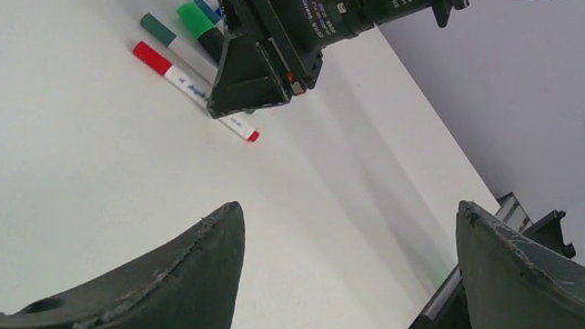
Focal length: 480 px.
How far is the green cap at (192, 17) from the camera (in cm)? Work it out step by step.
Real size ≈ 3.2 cm
Edge pixels: (182, 5), (205, 32)
Apparent size = √((205 - 182)² + (32 - 5)²) = 35 px
Depth = focal length × real size / apparent size = 480 × 3.2 / 35 = 43.9 cm
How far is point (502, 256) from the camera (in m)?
0.103
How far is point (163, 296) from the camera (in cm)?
8.6
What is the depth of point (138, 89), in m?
0.368
